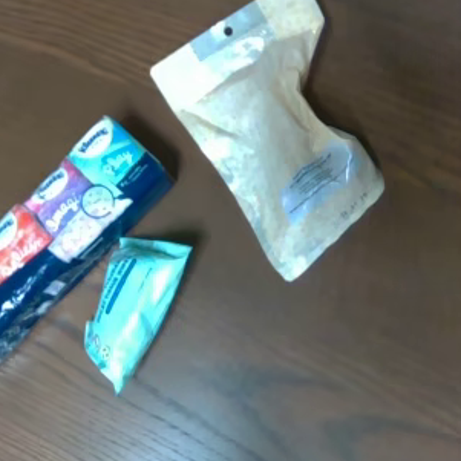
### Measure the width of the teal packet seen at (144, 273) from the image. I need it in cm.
5.2 cm

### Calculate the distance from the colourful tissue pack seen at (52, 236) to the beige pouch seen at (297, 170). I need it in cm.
20.3 cm

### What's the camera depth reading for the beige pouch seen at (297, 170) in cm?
39.6 cm

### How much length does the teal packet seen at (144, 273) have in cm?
11.5 cm

